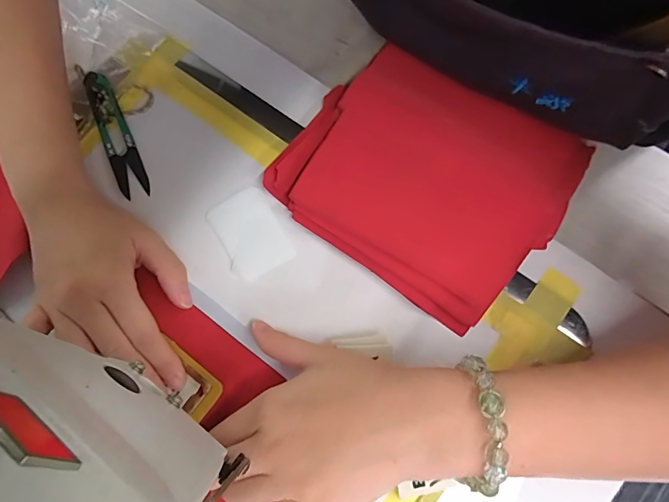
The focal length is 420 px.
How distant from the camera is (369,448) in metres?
0.199

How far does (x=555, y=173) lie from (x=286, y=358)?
0.221 meters

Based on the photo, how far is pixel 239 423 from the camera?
0.220 metres

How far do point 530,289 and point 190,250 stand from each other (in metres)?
0.229

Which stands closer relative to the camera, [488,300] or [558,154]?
[488,300]

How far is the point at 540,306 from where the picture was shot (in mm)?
280

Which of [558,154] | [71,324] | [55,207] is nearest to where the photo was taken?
[71,324]

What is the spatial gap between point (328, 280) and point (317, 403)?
9.3cm

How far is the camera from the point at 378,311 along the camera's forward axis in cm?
27.9

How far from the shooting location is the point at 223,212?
0.965 feet

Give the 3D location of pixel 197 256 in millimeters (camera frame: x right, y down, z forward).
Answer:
(-95, 4, 281)

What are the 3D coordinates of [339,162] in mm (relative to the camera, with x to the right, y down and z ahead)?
(2, -59, 288)

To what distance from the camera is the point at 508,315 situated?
279 mm

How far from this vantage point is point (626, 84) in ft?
0.708

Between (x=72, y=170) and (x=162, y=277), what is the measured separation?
0.326 ft

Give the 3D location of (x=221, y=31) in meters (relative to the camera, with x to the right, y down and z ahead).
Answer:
(-0.096, -0.181, 0.352)

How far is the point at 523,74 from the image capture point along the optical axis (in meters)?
0.259

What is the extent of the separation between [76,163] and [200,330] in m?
0.144

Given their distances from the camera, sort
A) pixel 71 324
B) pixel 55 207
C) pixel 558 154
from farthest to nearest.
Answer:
pixel 558 154
pixel 55 207
pixel 71 324

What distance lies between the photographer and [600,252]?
0.318m

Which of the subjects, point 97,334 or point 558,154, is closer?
point 97,334

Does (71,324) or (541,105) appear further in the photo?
(541,105)

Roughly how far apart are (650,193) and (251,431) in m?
0.329
